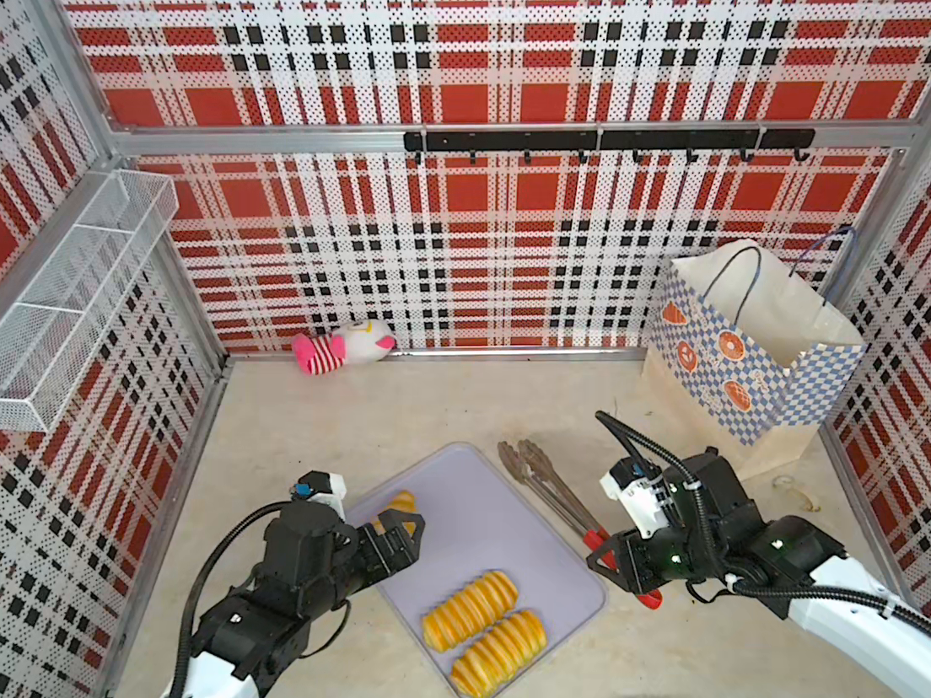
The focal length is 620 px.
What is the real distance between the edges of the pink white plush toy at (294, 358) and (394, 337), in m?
0.19
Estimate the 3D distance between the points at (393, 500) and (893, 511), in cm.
81.8
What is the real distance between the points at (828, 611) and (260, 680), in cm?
48.0
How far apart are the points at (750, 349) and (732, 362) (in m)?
0.05
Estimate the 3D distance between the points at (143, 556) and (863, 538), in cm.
117.8
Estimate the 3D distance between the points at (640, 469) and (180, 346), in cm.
89.9
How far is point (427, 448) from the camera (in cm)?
109.2
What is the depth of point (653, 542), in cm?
68.3
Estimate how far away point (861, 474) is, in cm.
109.5
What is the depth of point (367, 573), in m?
0.69
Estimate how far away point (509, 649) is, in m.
0.83
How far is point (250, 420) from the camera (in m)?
1.15
